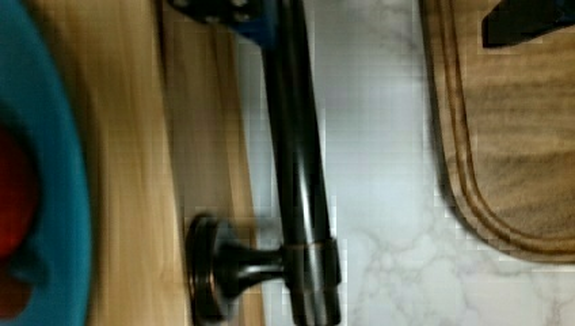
Guess how far the surface at x=149, y=141 is from the lens. I need it in centimeters. Round it.
14 cm

Which is nearer in depth, the surface at x=166, y=220 or the surface at x=227, y=150?
the surface at x=166, y=220

please estimate depth for the surface at x=410, y=162
I need it in centimeters. Round it.
26 cm

What's the range from the camera to the surface at x=191, y=83 in centimeters? Round it.
19 cm

how far away is the surface at x=227, y=150 from the surface at x=166, y=220
I need it in centimeters. Round it.
9 cm

I want to know how far the surface at x=541, y=243 is from the surface at x=149, y=141. I need it in centimeters. Round it.
22 cm

Guess how far the surface at x=153, y=216 is from the lens. I need it in centimeters. Round it.
14 cm

